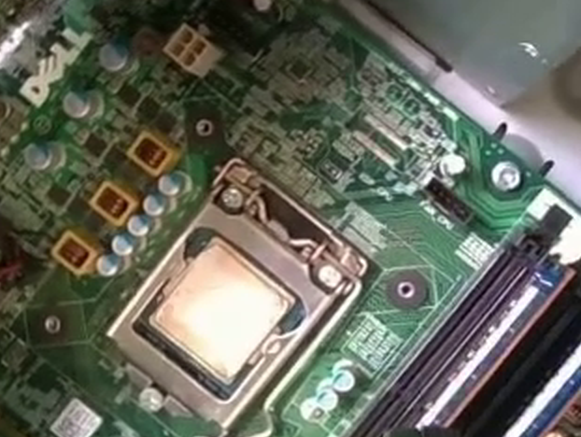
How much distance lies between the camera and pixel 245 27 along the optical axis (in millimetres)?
215

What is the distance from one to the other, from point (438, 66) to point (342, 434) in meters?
0.11

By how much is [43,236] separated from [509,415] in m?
0.14

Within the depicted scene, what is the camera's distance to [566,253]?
0.618 ft

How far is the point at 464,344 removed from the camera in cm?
20.3

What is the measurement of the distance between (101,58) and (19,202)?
5.1 centimetres

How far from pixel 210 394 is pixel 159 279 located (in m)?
0.04

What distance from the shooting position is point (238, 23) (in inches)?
8.47

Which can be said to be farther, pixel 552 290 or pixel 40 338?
pixel 40 338

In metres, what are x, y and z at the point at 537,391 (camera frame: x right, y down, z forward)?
(0.064, 0.045, 0.185)

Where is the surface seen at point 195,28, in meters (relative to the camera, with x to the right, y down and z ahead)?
(-0.027, -0.055, 0.217)

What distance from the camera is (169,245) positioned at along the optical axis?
21.7 centimetres

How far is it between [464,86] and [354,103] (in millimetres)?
34

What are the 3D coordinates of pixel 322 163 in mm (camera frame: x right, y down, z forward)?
(10, -16, 214)

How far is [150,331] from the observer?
22.0 cm

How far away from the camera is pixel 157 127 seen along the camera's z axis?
22.0 centimetres

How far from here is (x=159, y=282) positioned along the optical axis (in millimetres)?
218

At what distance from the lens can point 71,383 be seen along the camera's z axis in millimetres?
228

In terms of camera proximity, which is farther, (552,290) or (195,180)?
(195,180)

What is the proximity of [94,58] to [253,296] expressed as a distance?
0.08 metres

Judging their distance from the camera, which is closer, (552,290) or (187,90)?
(552,290)
